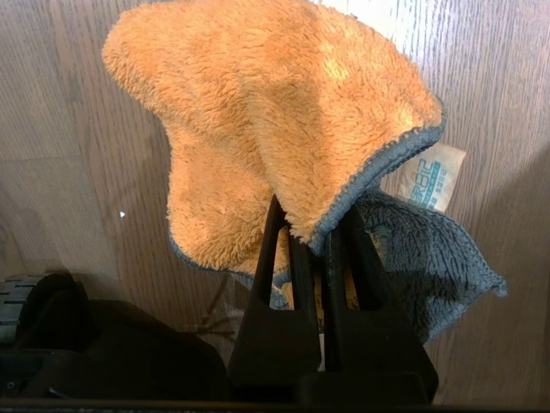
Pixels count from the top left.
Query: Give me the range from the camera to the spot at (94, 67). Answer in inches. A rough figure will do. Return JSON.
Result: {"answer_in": 16}
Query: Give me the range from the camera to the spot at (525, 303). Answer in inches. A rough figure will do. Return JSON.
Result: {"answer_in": 20}
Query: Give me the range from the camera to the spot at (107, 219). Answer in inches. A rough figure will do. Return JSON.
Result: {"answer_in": 19}
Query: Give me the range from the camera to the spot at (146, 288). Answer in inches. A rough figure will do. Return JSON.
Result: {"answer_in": 21}
